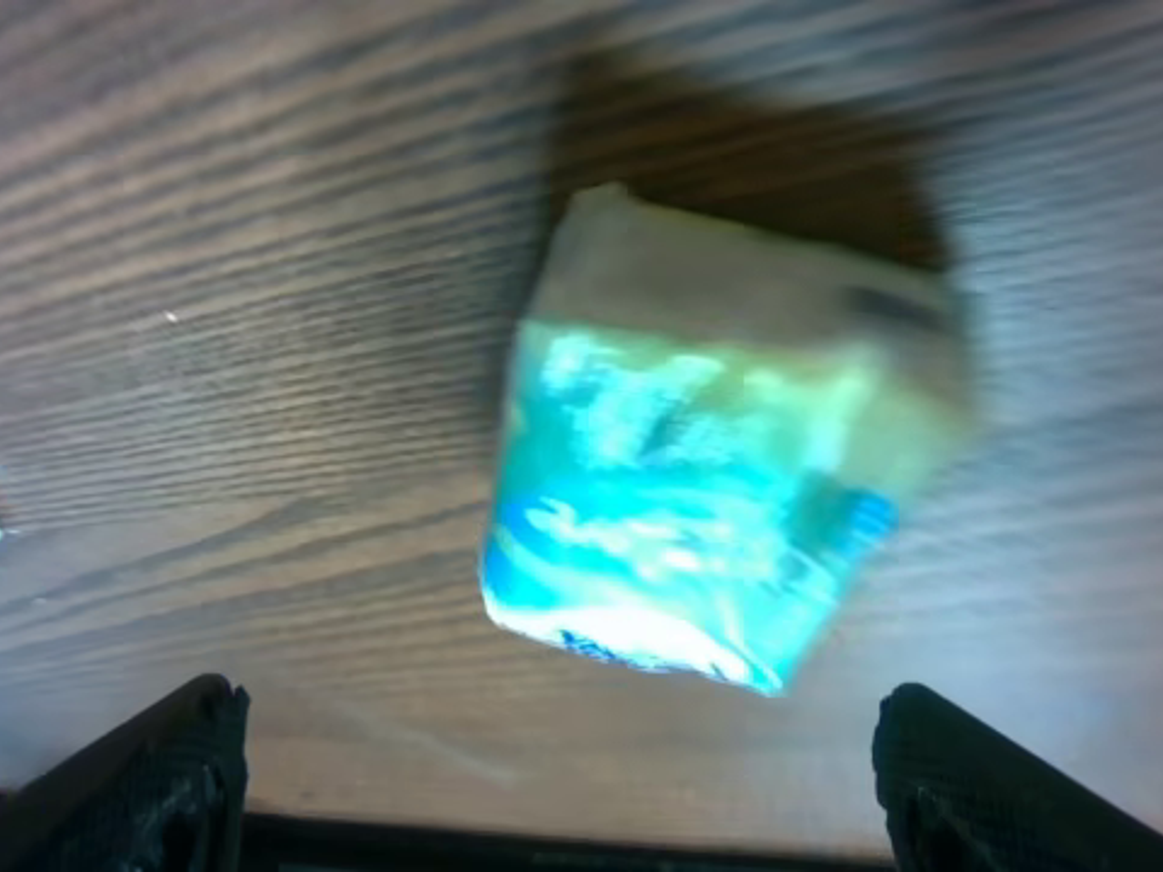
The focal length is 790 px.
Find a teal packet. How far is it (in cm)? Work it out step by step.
Location: (737, 415)
Edges: (508, 395), (902, 504)
Size in the image = √((902 - 508)² + (504 - 395)²) = 409 px
Real size ≈ 4.6 cm
Distance from the camera = focal length · real size / size in the image = 790 · 4.6 / 409 = 8.9 cm
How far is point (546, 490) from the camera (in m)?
0.095
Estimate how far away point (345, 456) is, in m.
0.147
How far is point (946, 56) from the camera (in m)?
0.079
